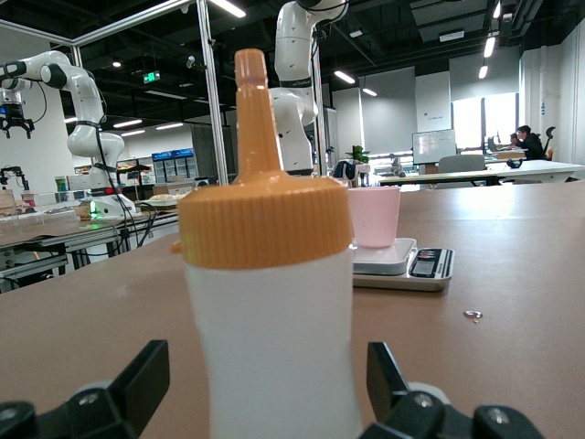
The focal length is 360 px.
Give the sideways, vertical and forward/back distances from the fingertips to the pink cup. (in cm) Answer in a sentence. -> 12.4 cm right, 4.3 cm up and 32.7 cm forward to get there.
Check whether the scale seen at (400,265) lies right of the TCP. -> Yes.
How far forward must the end effector still travel before its fingertips draw level with the scale in cm? Tell me briefly. -> 26.9 cm forward.
Is 20 cm more than the distance from the fingertips to the bottle? -> Yes.
